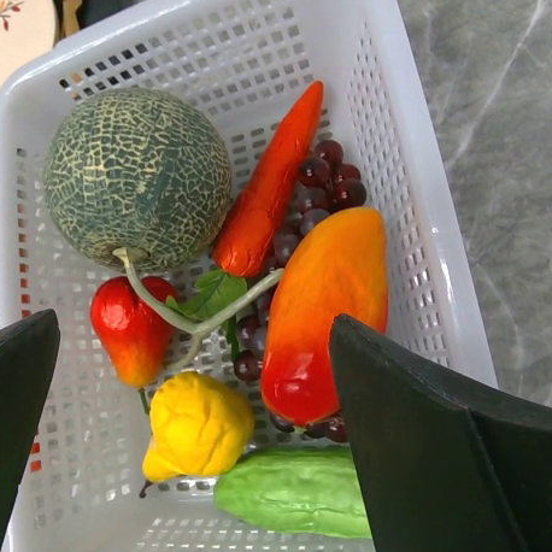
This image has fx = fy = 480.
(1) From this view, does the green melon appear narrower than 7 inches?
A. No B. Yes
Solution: B
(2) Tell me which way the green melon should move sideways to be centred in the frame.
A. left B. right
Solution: B
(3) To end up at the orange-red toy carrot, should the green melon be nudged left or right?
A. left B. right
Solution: B
